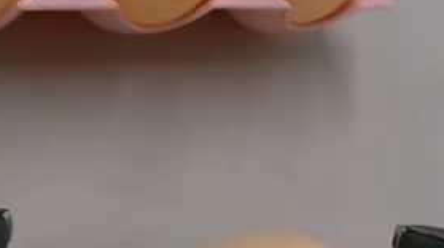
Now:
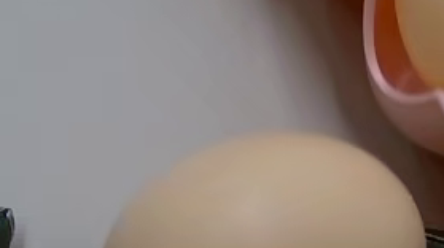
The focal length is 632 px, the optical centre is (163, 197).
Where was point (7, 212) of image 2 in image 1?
on the gripper
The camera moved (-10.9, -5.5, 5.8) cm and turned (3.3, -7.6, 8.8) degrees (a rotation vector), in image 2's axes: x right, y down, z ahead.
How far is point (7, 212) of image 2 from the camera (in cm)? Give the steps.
Match in image 1: it moves with the camera, so can't triangulate
Estimated depth ≈ 10.0 cm
